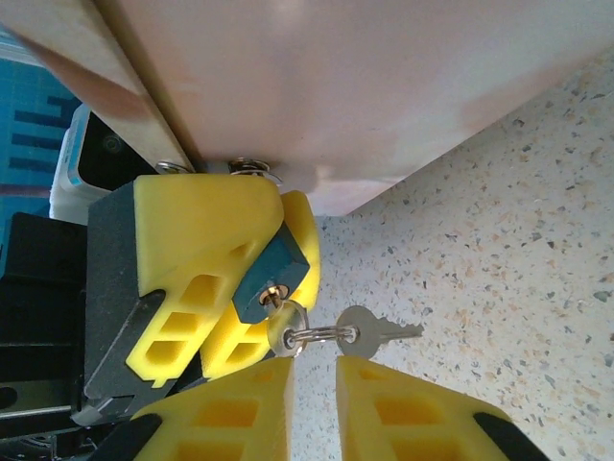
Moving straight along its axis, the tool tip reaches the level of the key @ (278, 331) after 1cm.
